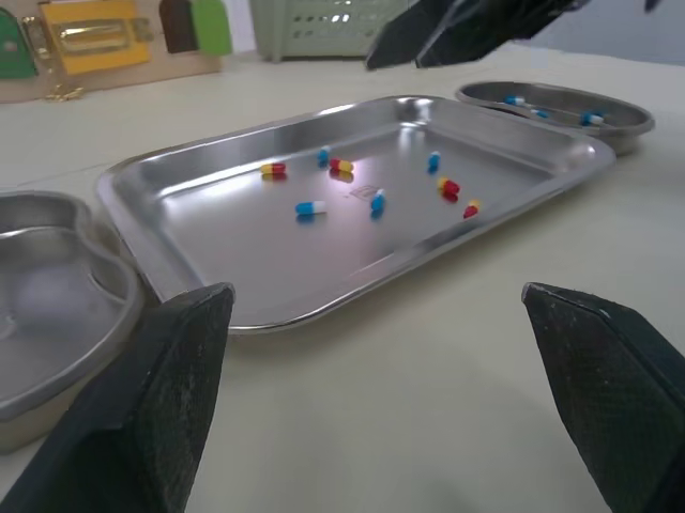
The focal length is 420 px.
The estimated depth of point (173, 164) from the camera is 29.3 cm.
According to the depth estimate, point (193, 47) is 62.6 cm from the camera.
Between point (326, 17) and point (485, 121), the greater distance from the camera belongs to point (326, 17).
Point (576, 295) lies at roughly 8.6 cm from the camera.
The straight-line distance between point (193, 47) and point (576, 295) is 68.9 cm.
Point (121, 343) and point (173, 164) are 17.6 cm apart.
